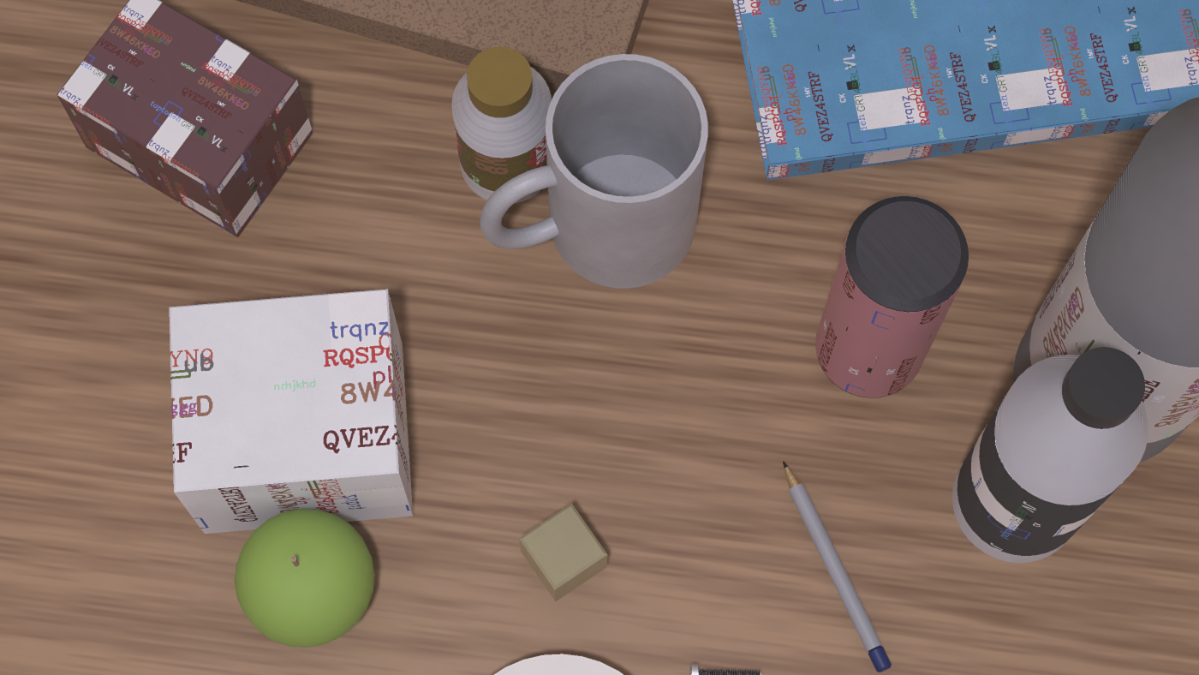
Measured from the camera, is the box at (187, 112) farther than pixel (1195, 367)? Yes
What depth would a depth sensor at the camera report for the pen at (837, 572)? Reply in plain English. Estimated at 0.986 metres.
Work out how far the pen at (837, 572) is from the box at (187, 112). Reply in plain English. It's about 0.375 metres.
